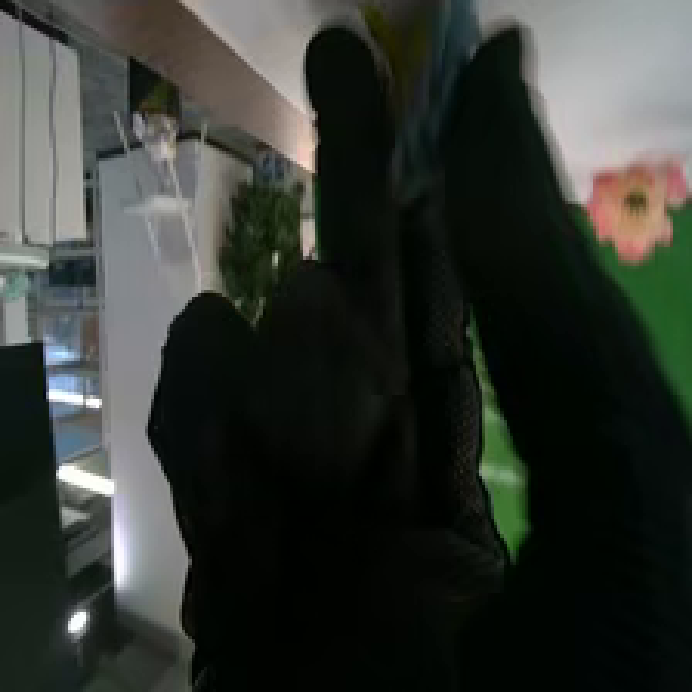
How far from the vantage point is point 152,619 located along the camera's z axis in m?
2.970

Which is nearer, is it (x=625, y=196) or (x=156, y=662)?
(x=625, y=196)

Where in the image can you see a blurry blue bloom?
(452, 50)

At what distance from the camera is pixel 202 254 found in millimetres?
2712

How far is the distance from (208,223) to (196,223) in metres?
0.119

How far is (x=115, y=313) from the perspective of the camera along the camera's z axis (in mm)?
2910

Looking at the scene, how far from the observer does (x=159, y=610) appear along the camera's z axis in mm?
2947

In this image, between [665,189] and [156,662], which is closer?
[665,189]

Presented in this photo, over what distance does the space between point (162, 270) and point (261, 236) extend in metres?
0.791

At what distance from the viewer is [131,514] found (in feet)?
9.795

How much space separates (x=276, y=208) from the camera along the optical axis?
110.97 inches

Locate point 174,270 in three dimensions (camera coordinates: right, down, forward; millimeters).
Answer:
(-1373, -325, 2732)

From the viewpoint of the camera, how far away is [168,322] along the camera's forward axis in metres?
2.777

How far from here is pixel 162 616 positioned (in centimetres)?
293.8

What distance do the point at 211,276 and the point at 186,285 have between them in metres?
0.189

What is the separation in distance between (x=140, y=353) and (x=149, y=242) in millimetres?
524

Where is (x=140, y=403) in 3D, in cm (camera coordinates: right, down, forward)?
(-173.7, 27.9, 288.8)
